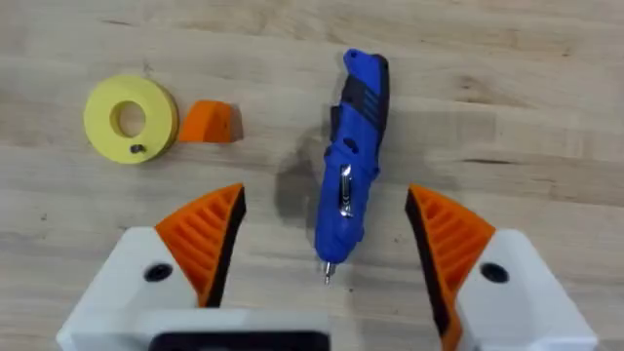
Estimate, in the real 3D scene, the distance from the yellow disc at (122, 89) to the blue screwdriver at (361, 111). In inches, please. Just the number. 9.3
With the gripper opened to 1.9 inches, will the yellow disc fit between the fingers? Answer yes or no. No
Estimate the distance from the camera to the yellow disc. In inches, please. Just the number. 13.9
